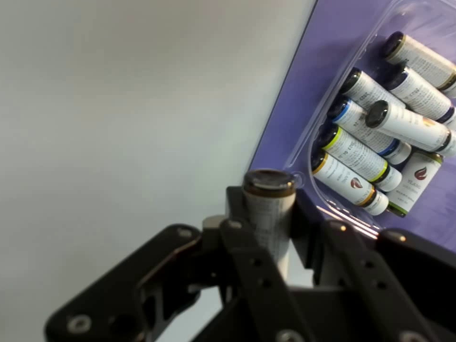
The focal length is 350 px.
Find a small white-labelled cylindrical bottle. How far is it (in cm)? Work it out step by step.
Pixel: (421, 167)
Endpoints: (403, 175), (424, 189)
Apparent size = √((424 - 403)² + (189 - 175)²) = 25 px
Real size ≈ 2.1 cm
Depth = focal length · real size / apparent size = 350 · 2.1 / 25 = 29.4 cm
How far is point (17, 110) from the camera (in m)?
0.304
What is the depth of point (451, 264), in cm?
10.5
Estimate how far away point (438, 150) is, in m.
0.288
